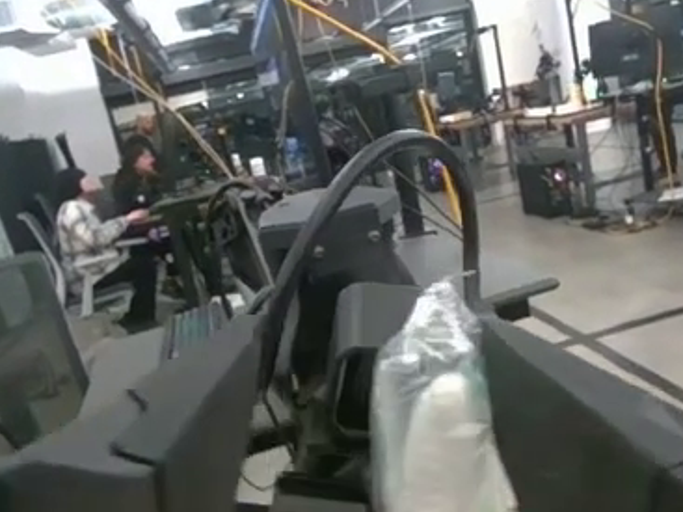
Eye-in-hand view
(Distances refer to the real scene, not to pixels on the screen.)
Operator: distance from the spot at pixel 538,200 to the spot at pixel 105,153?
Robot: around 3.83 m
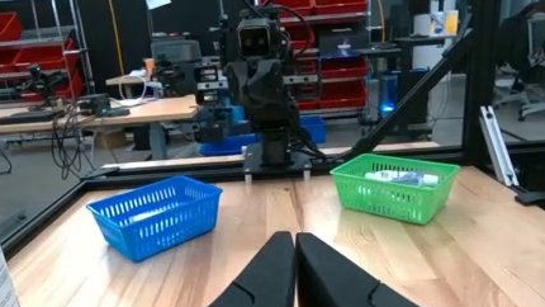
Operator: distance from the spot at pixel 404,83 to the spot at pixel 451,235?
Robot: around 3.76 m
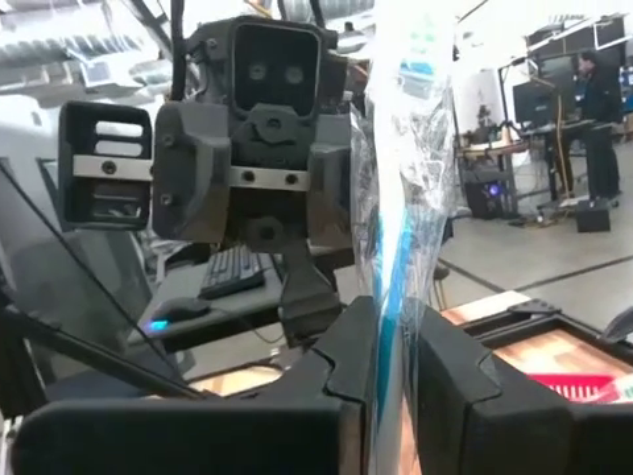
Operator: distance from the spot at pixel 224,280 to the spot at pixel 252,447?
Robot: around 1.01 m
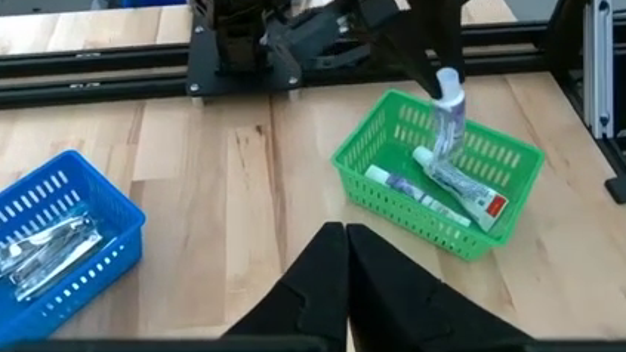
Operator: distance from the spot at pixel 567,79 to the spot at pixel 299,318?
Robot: around 0.59 m
